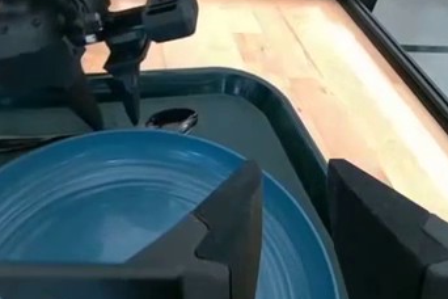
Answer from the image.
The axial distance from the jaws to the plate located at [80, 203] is 156 millimetres.
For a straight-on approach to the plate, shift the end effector 132 millimetres left and 114 millimetres down.
